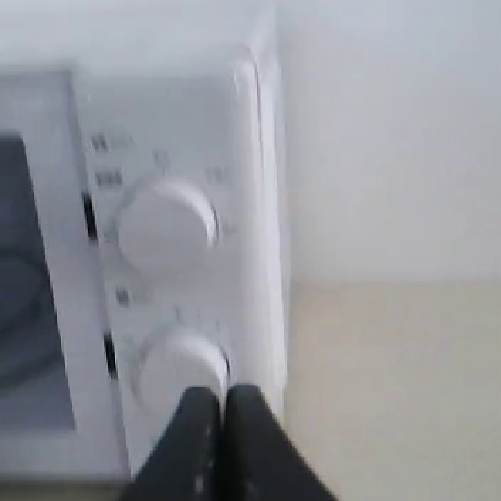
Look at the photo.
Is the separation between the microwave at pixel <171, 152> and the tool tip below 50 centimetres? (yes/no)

Yes

